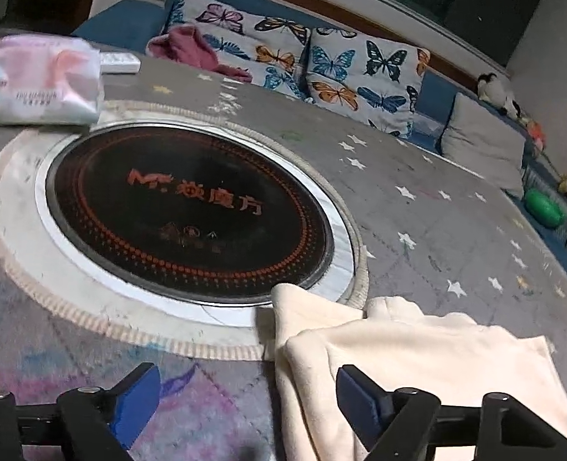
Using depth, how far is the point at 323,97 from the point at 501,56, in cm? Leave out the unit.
201.3
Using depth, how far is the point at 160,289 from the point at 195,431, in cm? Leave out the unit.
9.3
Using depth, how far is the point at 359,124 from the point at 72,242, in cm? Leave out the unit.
52.7
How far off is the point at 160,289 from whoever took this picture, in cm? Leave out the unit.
23.7
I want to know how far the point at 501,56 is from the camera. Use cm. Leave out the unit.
274.6
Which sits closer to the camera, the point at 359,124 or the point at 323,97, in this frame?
point at 359,124
